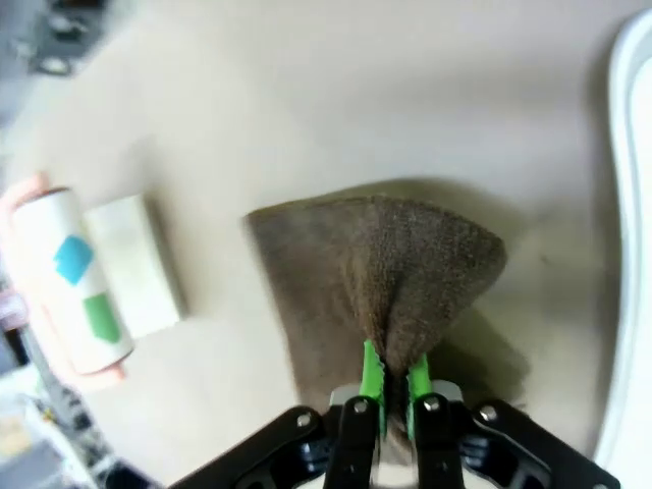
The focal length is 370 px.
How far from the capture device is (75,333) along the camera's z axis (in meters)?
0.177

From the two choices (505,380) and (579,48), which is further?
(505,380)

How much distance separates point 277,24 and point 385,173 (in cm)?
9.7

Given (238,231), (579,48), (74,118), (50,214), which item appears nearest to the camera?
(579,48)

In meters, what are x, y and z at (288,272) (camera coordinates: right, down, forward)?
(-0.017, 0.009, 0.198)

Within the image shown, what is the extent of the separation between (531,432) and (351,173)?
13.5 cm

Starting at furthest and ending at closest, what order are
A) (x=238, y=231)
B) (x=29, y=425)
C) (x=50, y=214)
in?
(x=29, y=425) > (x=238, y=231) > (x=50, y=214)

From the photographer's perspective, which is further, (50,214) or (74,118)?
(74,118)

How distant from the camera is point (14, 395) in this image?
4.232 feet

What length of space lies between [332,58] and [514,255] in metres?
0.124

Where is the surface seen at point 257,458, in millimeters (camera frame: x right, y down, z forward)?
(-15, 50, 81)

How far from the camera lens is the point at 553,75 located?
4.62 inches

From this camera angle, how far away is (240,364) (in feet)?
0.867

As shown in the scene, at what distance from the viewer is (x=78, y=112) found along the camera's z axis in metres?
0.280

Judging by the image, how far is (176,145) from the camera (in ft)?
0.744

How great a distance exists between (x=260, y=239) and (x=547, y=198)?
146 millimetres

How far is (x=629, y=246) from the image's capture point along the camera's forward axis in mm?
104

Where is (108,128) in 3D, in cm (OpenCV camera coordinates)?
(-17.6, -10.5, 26.1)

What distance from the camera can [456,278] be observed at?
0.141 m

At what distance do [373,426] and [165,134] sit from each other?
0.732ft

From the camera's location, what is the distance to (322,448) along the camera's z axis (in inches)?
3.68

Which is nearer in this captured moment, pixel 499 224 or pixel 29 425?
pixel 499 224

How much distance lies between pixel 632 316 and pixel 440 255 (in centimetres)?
8.6
